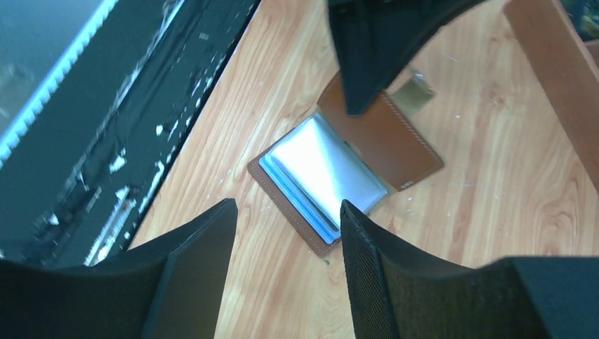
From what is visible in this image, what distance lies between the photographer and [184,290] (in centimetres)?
8.6

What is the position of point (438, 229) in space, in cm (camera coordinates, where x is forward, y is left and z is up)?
(28.2, -13.2, -5.8)

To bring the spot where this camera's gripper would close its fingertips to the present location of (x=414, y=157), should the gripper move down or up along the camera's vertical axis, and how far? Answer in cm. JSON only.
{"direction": "up", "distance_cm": 2.7}

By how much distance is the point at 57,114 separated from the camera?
0.26 metres

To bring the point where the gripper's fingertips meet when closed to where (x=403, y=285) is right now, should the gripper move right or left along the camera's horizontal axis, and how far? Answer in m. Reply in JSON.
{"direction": "right", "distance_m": 0.027}

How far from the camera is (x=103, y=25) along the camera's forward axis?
0.28m

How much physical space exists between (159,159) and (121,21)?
0.465 feet

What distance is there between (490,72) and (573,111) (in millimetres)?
90

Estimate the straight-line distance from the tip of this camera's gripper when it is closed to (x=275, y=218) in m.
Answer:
0.12

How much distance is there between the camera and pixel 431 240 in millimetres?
278

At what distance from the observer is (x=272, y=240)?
259 millimetres

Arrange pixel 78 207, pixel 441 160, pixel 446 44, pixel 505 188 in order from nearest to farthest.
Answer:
1. pixel 441 160
2. pixel 78 207
3. pixel 505 188
4. pixel 446 44

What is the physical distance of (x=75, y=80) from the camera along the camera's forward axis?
10.49 inches

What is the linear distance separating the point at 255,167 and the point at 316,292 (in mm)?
118

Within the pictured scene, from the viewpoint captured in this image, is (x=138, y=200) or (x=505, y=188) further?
(x=505, y=188)

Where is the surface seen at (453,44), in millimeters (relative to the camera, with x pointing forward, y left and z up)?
(340, -177, 140)

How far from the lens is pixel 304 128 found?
0.27 meters

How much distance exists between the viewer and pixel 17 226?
0.757 feet

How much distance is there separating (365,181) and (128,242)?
0.664ft

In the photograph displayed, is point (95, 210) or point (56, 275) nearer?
point (56, 275)

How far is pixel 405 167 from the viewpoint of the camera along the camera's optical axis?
0.739ft

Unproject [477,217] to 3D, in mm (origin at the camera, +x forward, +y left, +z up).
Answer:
(290, -173, -47)

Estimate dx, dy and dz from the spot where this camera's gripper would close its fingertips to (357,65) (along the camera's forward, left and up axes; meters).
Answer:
(0.061, -0.048, 0.091)

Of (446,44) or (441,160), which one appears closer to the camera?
(441,160)

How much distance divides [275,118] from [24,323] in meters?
0.26

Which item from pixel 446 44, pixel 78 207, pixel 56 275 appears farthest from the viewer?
pixel 446 44

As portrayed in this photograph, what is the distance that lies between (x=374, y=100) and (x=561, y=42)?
9.79 inches
